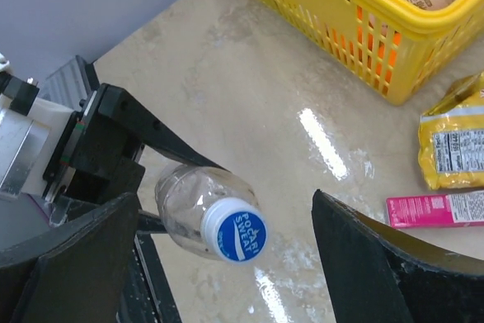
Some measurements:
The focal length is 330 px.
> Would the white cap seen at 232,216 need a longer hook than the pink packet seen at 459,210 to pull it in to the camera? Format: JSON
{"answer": "no"}
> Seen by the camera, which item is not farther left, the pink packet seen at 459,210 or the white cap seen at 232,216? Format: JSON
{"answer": "the pink packet"}
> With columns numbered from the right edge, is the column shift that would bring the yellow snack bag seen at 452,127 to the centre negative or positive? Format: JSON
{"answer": "positive"}
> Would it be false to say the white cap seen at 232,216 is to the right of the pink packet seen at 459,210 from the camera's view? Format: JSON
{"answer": "yes"}
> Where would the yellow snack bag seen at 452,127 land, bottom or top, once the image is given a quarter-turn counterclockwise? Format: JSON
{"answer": "top"}
